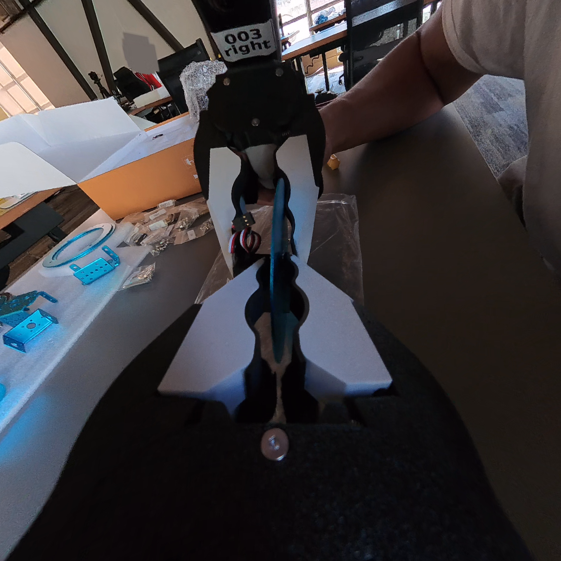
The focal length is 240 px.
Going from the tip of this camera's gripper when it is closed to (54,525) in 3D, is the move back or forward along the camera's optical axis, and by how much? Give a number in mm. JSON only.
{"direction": "back", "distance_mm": 110}

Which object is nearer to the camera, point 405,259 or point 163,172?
point 405,259

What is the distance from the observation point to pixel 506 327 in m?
0.154

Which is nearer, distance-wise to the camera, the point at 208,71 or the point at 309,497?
the point at 309,497

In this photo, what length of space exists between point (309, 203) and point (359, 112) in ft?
0.777

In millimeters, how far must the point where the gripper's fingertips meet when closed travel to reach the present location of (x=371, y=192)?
208

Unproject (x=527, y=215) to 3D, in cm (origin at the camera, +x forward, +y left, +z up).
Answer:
(22.8, -24.0, 6.3)

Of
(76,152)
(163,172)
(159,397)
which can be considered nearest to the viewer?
(159,397)

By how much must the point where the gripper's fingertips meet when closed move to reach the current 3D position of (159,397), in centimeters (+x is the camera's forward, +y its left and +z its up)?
(-9.1, 3.2, -4.5)

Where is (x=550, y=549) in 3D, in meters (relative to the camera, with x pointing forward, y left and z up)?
(0.097, -0.111, -0.111)

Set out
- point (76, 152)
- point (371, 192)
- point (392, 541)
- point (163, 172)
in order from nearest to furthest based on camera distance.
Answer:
point (392, 541) < point (371, 192) < point (163, 172) < point (76, 152)

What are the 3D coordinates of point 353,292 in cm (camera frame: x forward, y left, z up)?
(20.6, -6.4, -1.1)

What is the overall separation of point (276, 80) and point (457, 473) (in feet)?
0.751

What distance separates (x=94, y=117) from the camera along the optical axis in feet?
2.084

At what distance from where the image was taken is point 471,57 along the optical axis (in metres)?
0.244

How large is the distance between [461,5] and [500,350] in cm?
32.1

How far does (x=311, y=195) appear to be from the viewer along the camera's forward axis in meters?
0.168

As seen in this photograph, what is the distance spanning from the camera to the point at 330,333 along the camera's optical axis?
0.082m

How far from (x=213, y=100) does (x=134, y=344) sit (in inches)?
9.21

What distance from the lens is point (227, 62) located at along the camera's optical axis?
173 millimetres

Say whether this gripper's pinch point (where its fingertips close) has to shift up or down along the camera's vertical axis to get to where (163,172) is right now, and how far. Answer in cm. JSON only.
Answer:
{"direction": "up", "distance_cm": 18.0}

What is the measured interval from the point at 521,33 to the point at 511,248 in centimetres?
18.3

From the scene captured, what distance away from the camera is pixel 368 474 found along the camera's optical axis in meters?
0.045

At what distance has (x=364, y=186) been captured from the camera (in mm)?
308

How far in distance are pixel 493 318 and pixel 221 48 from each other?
259 millimetres

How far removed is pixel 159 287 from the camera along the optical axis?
0.295 m

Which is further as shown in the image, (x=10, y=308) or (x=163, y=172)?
(x=163, y=172)
